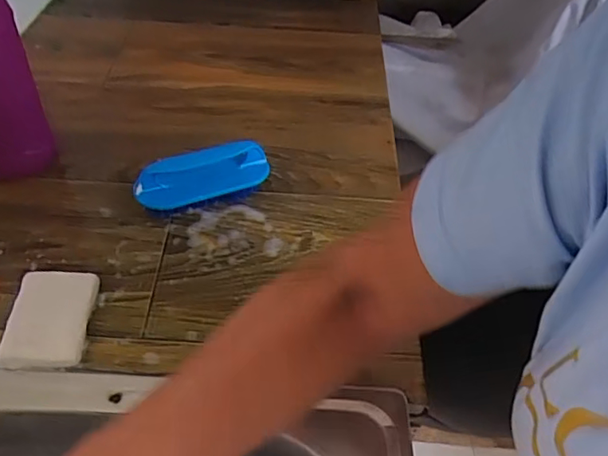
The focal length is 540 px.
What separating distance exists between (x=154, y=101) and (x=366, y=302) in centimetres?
43.4

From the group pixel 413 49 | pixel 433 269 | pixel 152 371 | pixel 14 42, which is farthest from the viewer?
pixel 413 49

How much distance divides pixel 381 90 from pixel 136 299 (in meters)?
0.416

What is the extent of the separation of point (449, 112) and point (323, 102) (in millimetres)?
552

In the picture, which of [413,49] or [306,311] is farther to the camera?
[413,49]

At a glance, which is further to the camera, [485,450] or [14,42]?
[485,450]

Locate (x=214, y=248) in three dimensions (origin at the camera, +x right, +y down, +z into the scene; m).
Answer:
(-0.080, 0.018, 0.481)

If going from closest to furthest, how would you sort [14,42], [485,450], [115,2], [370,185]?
[14,42] < [370,185] < [115,2] < [485,450]

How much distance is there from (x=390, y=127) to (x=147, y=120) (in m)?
0.282

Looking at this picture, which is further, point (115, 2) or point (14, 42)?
point (115, 2)

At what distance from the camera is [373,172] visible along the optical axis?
22.64 inches

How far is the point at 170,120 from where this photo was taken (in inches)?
24.14

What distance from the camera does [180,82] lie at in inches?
26.15

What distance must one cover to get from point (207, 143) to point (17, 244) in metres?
0.225

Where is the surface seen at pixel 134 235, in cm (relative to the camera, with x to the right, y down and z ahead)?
(-15.5, 0.7, 48.7)

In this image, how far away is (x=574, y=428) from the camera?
0.210 m

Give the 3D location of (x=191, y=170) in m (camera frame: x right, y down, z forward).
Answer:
(-0.104, -0.053, 0.495)

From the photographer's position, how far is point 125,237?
1.584 ft

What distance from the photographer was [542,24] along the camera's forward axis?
3.498 ft

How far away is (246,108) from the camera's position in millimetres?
639

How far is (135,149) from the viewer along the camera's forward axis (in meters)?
0.568

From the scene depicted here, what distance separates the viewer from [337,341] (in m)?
0.316

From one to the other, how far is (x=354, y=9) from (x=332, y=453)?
0.678 metres
